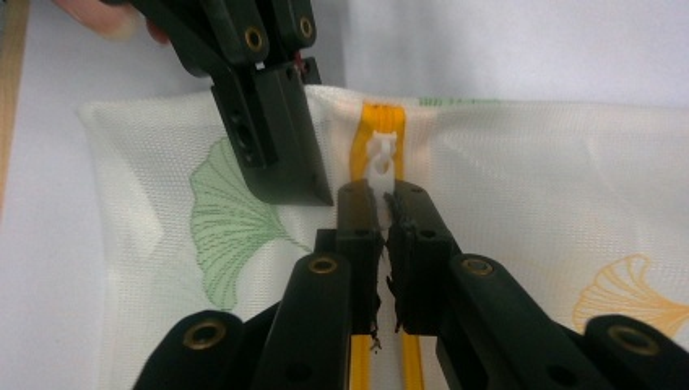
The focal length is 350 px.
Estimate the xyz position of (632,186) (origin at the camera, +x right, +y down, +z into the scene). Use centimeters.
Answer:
(11.9, -0.4, 14.5)

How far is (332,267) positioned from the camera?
0.069 m

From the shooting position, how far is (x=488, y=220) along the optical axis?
4.86 inches

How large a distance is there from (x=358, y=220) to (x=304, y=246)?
37mm

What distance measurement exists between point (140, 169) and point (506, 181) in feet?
0.431

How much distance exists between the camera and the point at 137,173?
12.7 cm

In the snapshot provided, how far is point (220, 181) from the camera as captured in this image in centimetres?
13.0

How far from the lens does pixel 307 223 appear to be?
0.372ft

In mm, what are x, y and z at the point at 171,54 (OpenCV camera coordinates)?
(-69, -56, 140)

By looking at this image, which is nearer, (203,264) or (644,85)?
(203,264)

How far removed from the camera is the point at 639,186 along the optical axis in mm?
145

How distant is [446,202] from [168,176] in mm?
100

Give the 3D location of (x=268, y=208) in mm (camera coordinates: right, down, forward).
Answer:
(-26, 5, 122)

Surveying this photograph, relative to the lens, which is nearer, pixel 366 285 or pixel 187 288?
pixel 366 285

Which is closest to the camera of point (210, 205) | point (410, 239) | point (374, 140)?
point (410, 239)

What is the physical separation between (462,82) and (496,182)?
0.054m

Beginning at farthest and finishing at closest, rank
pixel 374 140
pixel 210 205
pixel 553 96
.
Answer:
1. pixel 553 96
2. pixel 210 205
3. pixel 374 140

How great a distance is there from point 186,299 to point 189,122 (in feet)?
0.213

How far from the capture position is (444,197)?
12.3cm

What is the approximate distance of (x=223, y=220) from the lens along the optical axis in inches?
5.03

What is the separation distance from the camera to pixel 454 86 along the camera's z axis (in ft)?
0.502

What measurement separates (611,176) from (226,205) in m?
0.154

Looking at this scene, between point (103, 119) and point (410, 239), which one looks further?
point (103, 119)
